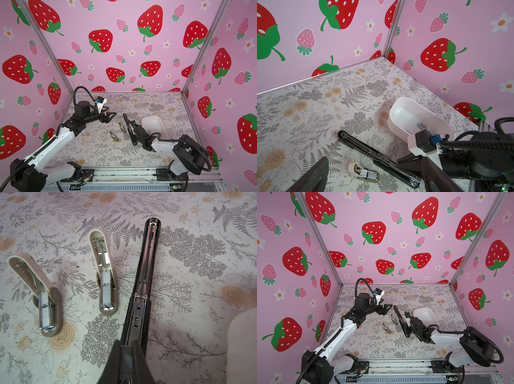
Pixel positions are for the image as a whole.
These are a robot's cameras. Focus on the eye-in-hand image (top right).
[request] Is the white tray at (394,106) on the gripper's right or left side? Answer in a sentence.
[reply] To bring the tool in line with the white tray at (394,106), nudge it right.
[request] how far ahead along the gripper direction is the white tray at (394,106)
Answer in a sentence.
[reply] The along-axis distance from the fingertips to the white tray at (394,106) works out to 315 millimeters.
